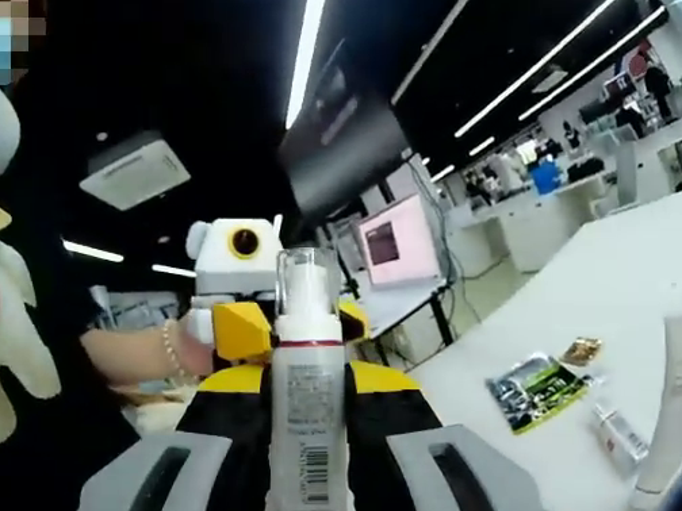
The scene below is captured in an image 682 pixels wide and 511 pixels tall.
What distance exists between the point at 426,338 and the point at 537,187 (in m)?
1.782

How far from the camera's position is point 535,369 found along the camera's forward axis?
1.175 feet

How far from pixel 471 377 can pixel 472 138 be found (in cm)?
555.8

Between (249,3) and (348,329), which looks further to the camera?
(249,3)

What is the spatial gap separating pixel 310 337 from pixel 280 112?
117.85 inches

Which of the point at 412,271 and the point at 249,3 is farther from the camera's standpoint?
the point at 249,3

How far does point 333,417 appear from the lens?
9.3cm

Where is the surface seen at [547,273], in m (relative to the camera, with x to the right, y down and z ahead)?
(0.614, 0.062, 0.687)

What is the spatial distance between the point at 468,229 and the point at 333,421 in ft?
12.531

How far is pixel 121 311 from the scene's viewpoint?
148.01 inches

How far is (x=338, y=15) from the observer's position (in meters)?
1.793

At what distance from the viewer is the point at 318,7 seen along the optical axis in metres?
1.337

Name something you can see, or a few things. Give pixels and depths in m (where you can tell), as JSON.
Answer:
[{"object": "white table", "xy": [639, 319]}, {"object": "pump bottle", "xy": [307, 400], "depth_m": 0.093}, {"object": "small vial", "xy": [619, 427]}, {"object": "green sachet", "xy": [533, 390], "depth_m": 0.316}]

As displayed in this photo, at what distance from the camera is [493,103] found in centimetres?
422.6

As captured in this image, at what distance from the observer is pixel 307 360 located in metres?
0.098

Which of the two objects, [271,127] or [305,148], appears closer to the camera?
[305,148]

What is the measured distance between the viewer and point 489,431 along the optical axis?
297 millimetres

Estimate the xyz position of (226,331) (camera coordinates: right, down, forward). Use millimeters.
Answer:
(-50, 35, 117)
